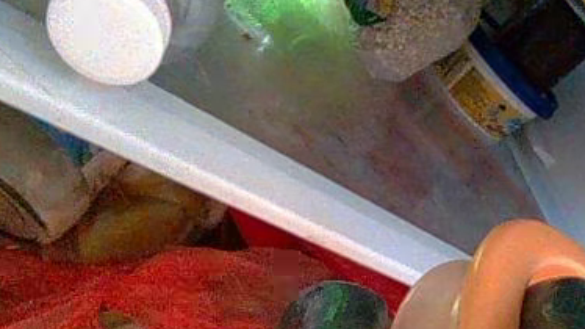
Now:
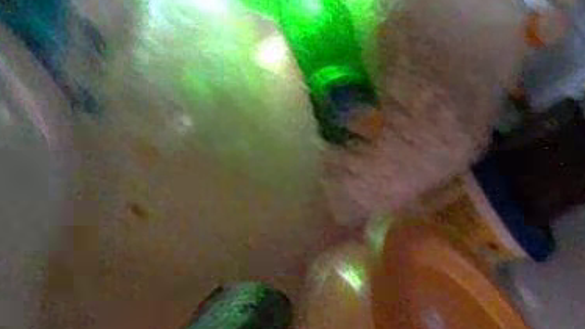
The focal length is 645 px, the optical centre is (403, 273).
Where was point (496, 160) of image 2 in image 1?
[497, 41]
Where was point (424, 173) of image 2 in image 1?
[431, 41]
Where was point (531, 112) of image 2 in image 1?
[523, 2]
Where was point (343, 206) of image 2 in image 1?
[376, 66]
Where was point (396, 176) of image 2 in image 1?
[410, 44]
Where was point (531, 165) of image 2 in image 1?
[524, 40]
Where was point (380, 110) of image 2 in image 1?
out of view
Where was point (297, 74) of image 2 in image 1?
out of view
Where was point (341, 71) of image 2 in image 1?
out of view
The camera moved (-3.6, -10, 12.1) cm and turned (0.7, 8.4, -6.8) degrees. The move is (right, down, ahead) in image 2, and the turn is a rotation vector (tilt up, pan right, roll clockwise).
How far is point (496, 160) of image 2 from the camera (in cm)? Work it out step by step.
In image 1: (497, 41)
Lens distortion: small
Corrected for the turn = (497, 41) rotated by (-0.7, -8.4, 6.8) degrees = (428, 60)
Parallax in y = 60 − 160 = -100 px
Pixels from centre = 60 − 273 = -213 px
Depth = (focal length × move down − pixels from centre × move ahead) / parallax = (645 × (-10) − (-213) × 12.1) / (-100) = (-6450 − (-2577.3)) / (-100) = -3872.7 / (-100) = 38.7 cm
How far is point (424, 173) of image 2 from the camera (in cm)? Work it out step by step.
In image 1: (431, 41)
Lens distortion: small
Corrected for the turn = (431, 41) rotated by (-0.7, -8.4, 6.8) degrees = (363, 49)
Parallax in y = 49 − 173 = -124 px
Pixels from centre = 49 − 273 = -224 px
Depth = (focal length × move down − pixels from centre × move ahead) / parallax = (645 × (-10) − (-224) × 12.1) / (-124) = (-6450 − (-2710.4)) / (-124) = -3739.6 / (-124) = 30.2 cm
